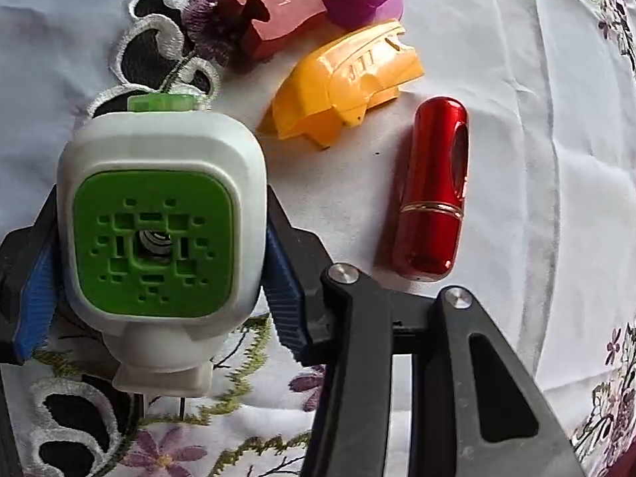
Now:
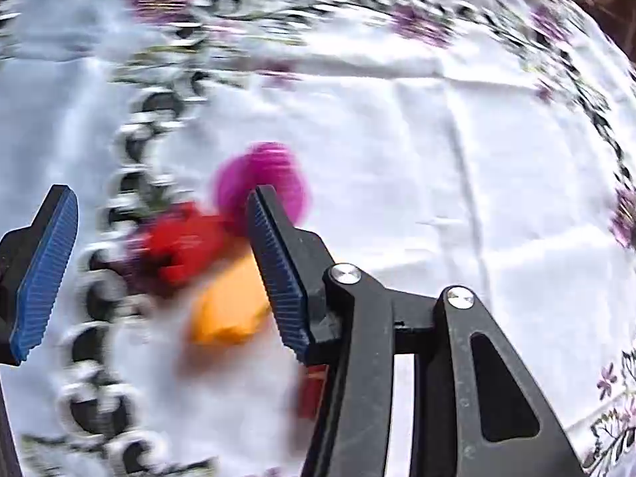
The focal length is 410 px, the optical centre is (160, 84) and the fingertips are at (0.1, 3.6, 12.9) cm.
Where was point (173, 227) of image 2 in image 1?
out of view
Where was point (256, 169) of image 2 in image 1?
out of view
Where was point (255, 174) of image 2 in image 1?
out of view
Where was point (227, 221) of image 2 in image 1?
out of view
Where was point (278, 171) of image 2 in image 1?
out of view
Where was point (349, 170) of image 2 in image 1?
out of view
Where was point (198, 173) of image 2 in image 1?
out of view
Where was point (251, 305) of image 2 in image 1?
[348, 89]
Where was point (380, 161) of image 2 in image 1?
[468, 2]
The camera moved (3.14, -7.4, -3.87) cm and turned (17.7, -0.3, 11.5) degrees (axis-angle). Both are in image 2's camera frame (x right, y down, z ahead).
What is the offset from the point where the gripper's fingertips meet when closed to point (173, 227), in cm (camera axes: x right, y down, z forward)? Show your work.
In image 1: out of view, so can't triangulate
Depth ≈ 20.4 cm
Right of the camera ≈ 0.6 cm
Down from the camera ≈ 7.5 cm
Offset = (right, down, depth) − fingertips = (0.6, 7.5, 20.4) − (0.1, 3.6, 12.9) = (0.5, 3.9, 7.5) cm
Between the fingers? no
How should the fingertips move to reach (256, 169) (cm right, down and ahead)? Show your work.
In image 1: out of view, so can't triangulate
Depth ≈ 19.9 cm
Right of the camera ≈ 4.8 cm
Down from the camera ≈ 4.3 cm
Offset = (right, down, depth) − fingertips = (4.8, 4.3, 19.9) − (0.1, 3.6, 12.9) = (4.7, 0.7, 7.0) cm
Between the fingers? no
